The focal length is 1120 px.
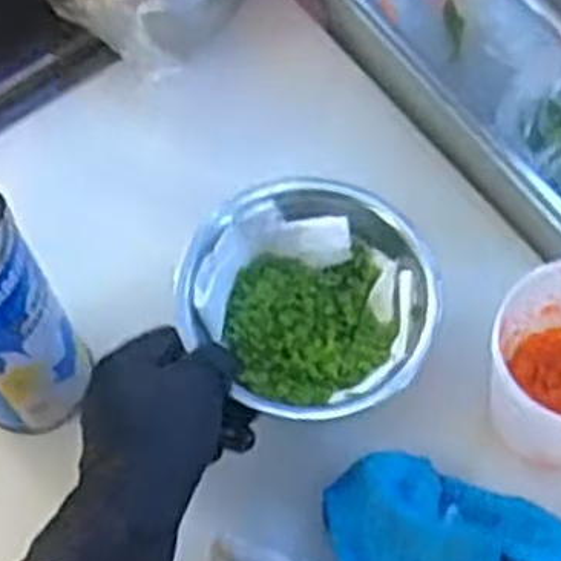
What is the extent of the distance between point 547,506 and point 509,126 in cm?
24.9

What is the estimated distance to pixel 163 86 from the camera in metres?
0.756

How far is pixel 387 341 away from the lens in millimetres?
630

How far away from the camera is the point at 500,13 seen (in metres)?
0.782

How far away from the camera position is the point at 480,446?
2.040 feet

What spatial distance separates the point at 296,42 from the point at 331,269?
8.13 inches

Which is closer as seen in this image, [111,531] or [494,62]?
[111,531]

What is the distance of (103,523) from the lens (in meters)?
0.486

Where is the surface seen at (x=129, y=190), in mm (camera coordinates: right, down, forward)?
(-93, -55, 730)

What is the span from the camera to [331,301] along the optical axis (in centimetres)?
63.8

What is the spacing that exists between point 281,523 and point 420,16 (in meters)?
0.392

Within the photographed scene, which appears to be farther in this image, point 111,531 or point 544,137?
point 544,137

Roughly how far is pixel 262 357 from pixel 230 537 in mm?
99

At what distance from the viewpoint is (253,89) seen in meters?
0.769

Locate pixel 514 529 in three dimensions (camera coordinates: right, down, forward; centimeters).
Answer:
(12.1, 12.8, 56.4)

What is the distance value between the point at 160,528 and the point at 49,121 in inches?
13.02

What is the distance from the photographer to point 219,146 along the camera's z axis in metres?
0.756

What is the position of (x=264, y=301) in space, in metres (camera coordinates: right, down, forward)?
(-0.008, 0.012, 0.632)

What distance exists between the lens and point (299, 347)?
2.045 feet

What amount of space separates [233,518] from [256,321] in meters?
0.109
